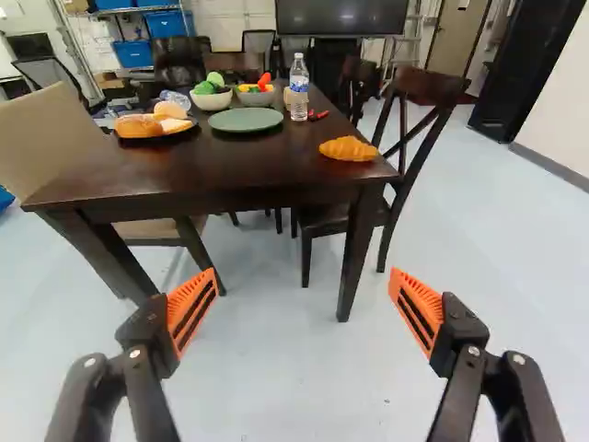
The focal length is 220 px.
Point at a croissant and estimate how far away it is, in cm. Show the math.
Pixel: (348, 147)
Edge pixels: (319, 145), (376, 150)
Size in the image = sqrt((376 - 319)^2 + (150 - 145)^2) = 57 px
Actual size ≈ 13.6 cm
Distance from the camera = focal length * actual size / size in the image = 220 * 13.6 / 57 = 52.5 cm
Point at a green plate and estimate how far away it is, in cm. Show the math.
Pixel: (242, 120)
Edge pixels: (209, 120), (282, 120)
Size in the image = 282 - 209 = 73 px
Actual size ≈ 24.4 cm
Distance from the camera = focal length * actual size / size in the image = 220 * 24.4 / 73 = 73.5 cm
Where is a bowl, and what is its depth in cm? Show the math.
Pixel: (213, 101)
Edge pixels: (192, 100), (230, 100)
Size in the image = 230 - 192 = 38 px
Actual size ≈ 13.7 cm
Distance from the camera = focal length * actual size / size in the image = 220 * 13.7 / 38 = 79.3 cm
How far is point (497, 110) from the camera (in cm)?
239.1
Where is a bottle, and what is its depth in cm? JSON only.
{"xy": [299, 74], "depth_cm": 68.2}
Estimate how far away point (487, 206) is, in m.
1.54
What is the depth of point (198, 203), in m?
0.47
